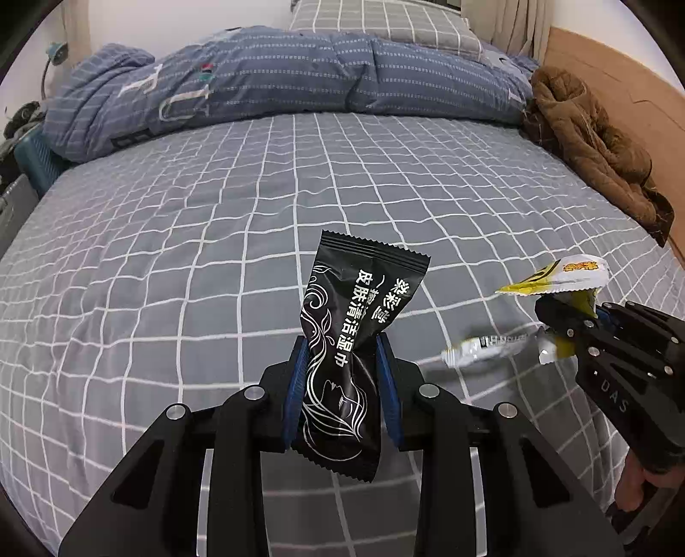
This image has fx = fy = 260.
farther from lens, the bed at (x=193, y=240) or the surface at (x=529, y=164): The surface at (x=529, y=164)
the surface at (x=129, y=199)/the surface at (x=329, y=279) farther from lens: The surface at (x=129, y=199)
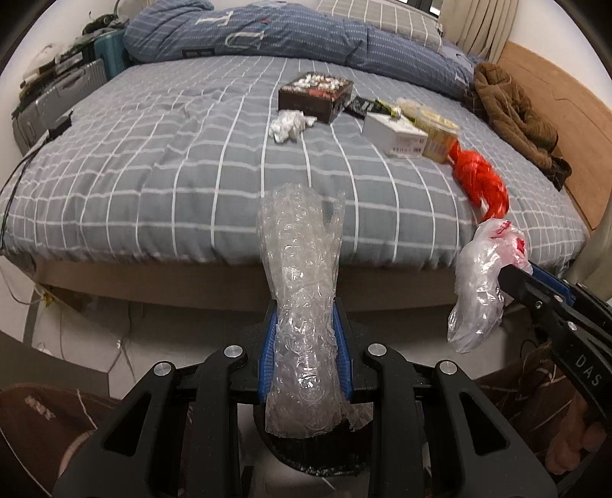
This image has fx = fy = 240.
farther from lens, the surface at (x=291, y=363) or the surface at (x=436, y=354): The surface at (x=436, y=354)
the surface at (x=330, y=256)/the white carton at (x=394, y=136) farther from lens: The white carton at (x=394, y=136)
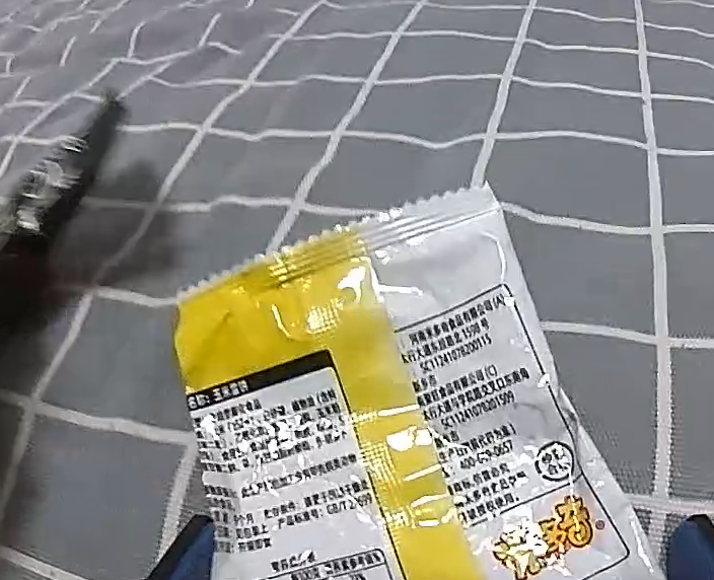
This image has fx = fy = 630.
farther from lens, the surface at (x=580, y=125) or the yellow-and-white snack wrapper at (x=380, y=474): The surface at (x=580, y=125)
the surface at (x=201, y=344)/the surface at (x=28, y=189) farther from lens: The surface at (x=28, y=189)
